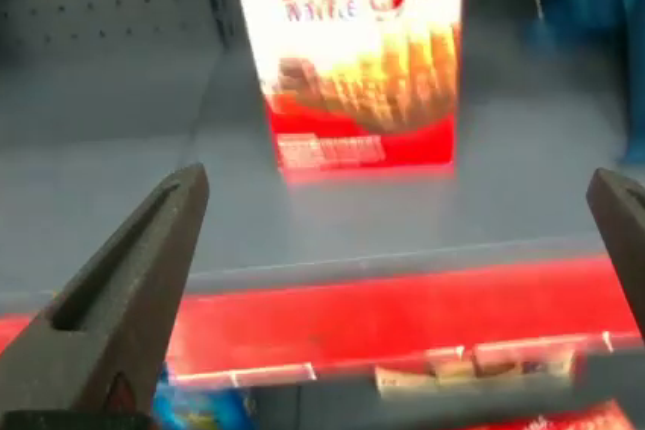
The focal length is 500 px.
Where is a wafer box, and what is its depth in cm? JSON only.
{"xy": [346, 46], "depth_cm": 23.2}
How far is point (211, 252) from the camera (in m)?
0.237
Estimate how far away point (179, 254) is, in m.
0.102
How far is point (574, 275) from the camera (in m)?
0.223
